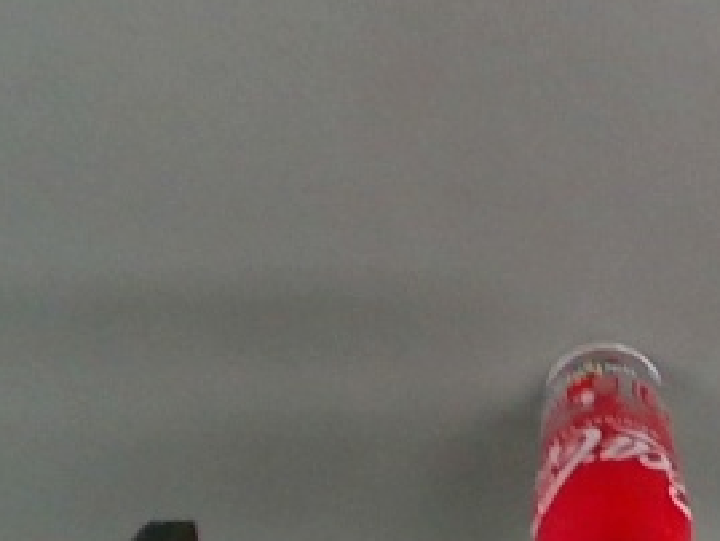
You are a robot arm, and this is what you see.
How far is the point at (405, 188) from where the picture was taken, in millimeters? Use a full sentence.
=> The point at (405, 188) is at a depth of 428 millimeters.
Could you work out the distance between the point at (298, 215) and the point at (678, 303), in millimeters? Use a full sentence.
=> Going straight from the point at (298, 215) to the point at (678, 303) covers 162 millimeters.
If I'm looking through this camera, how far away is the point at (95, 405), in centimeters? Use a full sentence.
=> Relative to the camera, the point at (95, 405) sits at a depth of 47.8 centimeters.
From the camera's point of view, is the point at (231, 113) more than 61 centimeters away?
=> Nope.
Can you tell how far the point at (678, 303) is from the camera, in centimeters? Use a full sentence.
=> From the viewpoint of this photo, the point at (678, 303) is 42.0 centimeters away.
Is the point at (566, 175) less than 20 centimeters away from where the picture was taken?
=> Nope.
